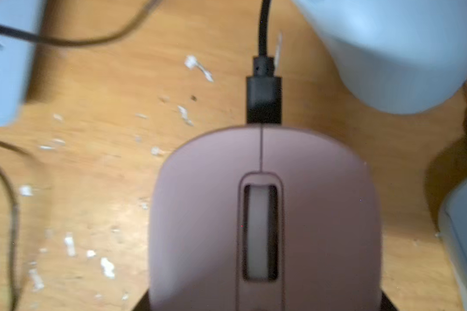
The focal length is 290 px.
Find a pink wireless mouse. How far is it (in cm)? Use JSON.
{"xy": [219, 262], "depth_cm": 6.5}
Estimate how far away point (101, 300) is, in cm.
16.1
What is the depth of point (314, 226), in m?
0.066
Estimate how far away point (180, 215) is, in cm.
6.8
